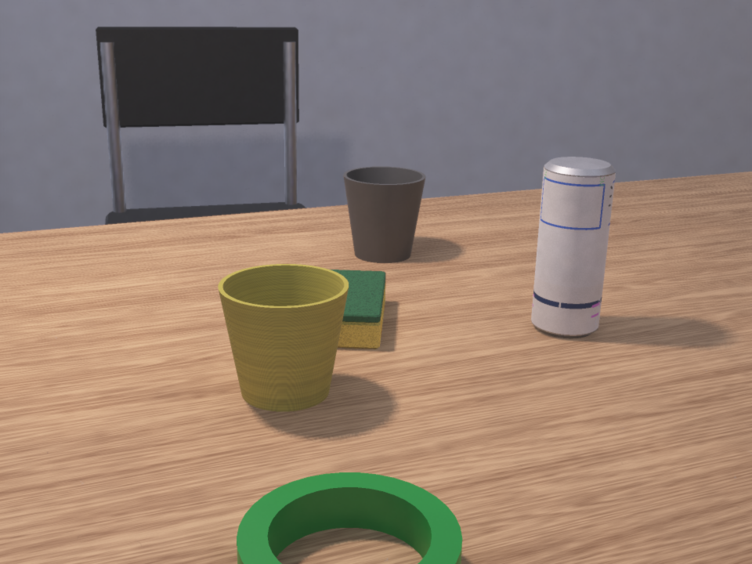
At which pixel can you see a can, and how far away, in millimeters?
[572,246], 674 millimeters

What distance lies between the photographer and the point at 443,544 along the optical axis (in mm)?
411

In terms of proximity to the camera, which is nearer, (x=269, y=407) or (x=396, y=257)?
(x=269, y=407)

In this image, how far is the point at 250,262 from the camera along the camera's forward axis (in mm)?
865

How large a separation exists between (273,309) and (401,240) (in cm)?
33.7

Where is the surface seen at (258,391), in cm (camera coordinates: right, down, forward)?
(-7.5, 7.0, 57.6)

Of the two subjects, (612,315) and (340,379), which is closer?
(340,379)

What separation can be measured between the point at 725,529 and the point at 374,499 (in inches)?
7.21

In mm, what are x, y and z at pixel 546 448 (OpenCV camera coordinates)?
(102, 100, 543)

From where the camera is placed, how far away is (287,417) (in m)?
0.57

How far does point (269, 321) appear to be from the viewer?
1.796ft

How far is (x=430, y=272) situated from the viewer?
84.7 cm

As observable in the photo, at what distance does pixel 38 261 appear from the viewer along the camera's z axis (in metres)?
0.85

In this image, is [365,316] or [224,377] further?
[365,316]

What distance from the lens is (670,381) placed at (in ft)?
2.08

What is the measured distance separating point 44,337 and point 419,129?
248.6 centimetres

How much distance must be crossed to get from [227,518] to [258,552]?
0.07 meters

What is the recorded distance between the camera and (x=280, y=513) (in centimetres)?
43.6
